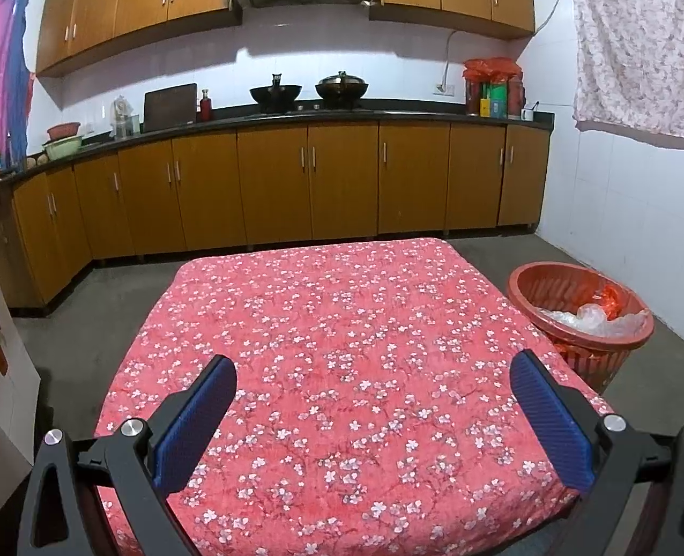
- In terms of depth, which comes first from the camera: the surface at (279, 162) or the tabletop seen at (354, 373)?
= tabletop seen at (354, 373)
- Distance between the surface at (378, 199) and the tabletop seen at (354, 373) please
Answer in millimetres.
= 1559
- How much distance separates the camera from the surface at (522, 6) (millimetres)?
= 1407
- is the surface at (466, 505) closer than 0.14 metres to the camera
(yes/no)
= No
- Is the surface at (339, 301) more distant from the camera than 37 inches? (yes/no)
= No
